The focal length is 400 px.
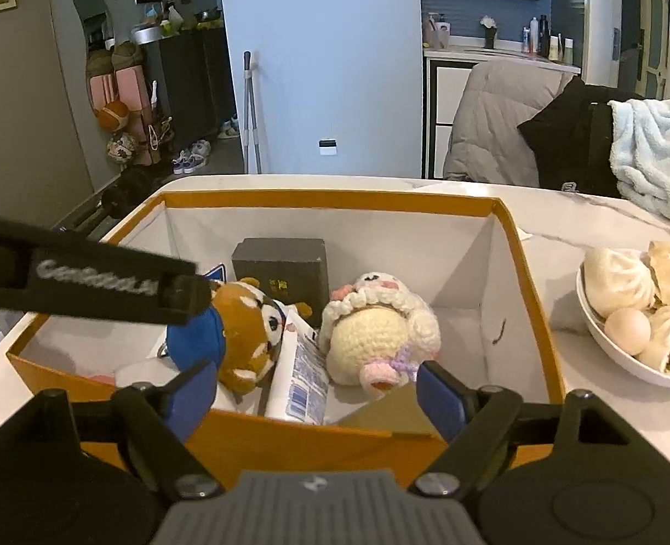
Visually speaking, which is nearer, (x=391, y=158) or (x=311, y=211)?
(x=311, y=211)

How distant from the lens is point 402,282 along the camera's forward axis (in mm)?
358

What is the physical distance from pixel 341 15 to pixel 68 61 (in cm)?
176.4

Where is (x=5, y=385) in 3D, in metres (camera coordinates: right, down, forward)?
(-0.331, 0.115, 0.306)

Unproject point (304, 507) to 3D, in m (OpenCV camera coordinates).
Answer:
(-0.004, 0.033, 0.052)

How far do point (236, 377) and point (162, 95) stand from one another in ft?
9.676

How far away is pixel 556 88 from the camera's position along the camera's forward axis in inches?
30.74

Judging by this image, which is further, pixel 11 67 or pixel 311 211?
pixel 11 67

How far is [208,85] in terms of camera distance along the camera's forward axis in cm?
304.4

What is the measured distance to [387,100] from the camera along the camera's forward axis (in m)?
1.815

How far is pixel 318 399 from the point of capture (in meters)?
0.274

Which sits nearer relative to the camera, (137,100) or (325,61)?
(325,61)

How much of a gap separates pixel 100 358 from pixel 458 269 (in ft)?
0.972

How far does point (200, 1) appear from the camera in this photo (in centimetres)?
306.7

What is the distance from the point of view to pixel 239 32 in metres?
1.711

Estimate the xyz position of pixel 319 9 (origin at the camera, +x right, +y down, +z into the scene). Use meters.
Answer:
(-0.059, -1.191, 1.597)

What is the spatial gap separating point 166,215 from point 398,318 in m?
0.231

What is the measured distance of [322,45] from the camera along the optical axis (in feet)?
5.575

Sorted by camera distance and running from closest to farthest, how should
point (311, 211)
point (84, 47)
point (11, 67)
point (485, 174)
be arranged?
1. point (311, 211)
2. point (485, 174)
3. point (11, 67)
4. point (84, 47)

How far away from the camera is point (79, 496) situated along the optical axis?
47 mm

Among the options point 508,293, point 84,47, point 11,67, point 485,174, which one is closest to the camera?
point 508,293

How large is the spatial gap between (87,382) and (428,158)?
1989 millimetres

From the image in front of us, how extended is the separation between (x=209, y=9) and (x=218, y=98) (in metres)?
0.986
